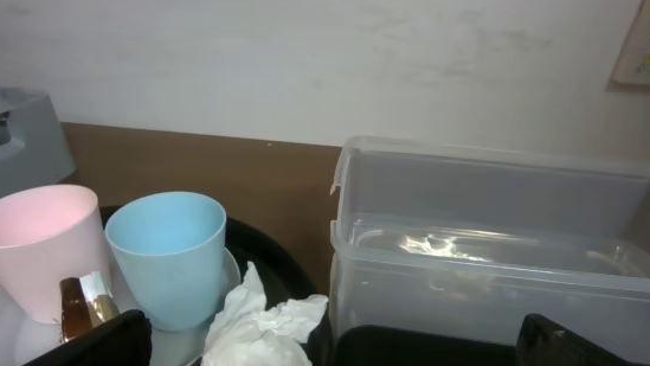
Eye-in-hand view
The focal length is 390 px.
So how far away from us is the tissue near 258,346 in this picture?
Roughly 229 mm
Are the camera and pixel 56,51 separated by more than 1000 mm? (Y/N)
N
For this photo, is pixel 398,63 or pixel 39,134 closer to the camera?
Pixel 39,134
Is pixel 393,136 more than 300 mm from where the picture was taken? (Y/N)
Y
What is the depth value of pixel 639,136?
Roughly 573 mm
What's the distance to pixel 39,204 from the camera position?
Roughly 290 mm
please estimate depth for pixel 197,106
Roughly 622 mm
